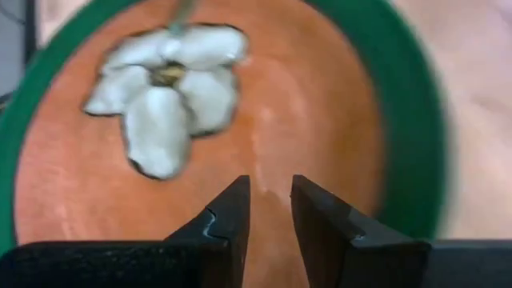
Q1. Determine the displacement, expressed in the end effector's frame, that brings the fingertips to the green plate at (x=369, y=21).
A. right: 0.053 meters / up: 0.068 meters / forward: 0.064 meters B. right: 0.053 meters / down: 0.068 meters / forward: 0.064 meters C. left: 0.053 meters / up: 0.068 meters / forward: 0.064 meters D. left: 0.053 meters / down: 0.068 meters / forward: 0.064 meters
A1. A

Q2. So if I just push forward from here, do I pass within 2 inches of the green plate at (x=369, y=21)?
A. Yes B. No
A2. B

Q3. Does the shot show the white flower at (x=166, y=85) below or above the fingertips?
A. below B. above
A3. B

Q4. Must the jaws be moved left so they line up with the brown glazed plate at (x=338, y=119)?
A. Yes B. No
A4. B

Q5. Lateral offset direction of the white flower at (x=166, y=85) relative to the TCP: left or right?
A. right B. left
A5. B

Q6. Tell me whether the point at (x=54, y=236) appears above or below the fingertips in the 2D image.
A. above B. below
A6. B

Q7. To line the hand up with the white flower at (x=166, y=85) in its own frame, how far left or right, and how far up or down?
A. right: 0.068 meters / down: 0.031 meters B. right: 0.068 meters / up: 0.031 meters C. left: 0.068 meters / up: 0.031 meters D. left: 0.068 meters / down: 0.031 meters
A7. C

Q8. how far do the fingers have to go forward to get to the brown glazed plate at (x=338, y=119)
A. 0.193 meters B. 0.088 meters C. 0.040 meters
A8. C

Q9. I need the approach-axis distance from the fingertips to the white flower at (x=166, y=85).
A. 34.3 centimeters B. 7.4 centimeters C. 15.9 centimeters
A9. B

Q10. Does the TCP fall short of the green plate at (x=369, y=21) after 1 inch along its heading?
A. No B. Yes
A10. B

